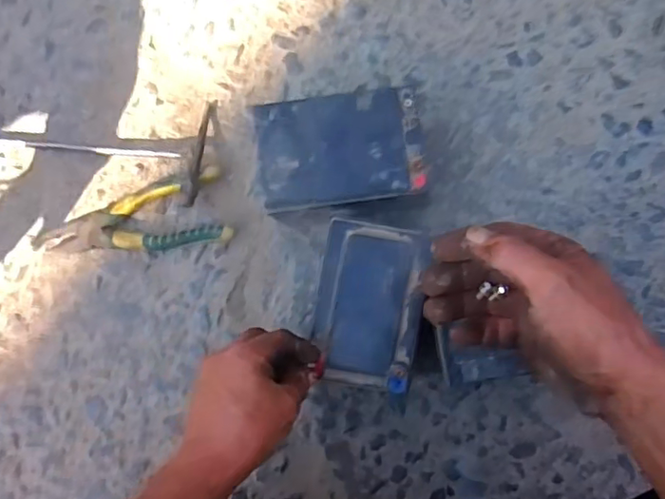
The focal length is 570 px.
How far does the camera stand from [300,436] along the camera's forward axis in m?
0.595

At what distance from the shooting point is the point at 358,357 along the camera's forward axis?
497 millimetres

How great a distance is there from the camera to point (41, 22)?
687 mm

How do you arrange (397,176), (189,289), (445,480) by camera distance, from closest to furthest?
(397,176), (445,480), (189,289)

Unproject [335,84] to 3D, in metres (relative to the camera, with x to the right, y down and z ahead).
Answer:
(0.008, -0.175, 0.627)

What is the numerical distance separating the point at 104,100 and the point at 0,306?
0.248 meters

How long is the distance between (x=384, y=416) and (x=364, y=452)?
0.043m

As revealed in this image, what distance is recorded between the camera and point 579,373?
0.904ft

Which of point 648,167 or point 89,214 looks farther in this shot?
point 89,214

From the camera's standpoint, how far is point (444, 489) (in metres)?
0.569

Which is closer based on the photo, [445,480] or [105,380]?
[445,480]

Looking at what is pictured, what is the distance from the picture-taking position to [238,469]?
38.8cm

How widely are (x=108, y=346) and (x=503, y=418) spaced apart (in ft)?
1.391

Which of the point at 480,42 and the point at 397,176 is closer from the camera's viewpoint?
the point at 397,176

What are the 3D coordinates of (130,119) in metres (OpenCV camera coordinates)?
(-0.210, -0.136, 0.655)

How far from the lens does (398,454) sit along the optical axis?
22.71 inches

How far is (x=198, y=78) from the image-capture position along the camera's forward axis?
64.7cm

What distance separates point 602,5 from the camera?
592 mm

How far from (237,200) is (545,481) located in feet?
1.445

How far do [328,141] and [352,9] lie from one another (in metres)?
0.203

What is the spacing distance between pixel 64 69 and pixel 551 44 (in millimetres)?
526

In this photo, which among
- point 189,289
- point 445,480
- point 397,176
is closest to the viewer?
point 397,176

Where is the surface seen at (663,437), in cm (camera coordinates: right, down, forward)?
(16.8, 9.5, 26.1)
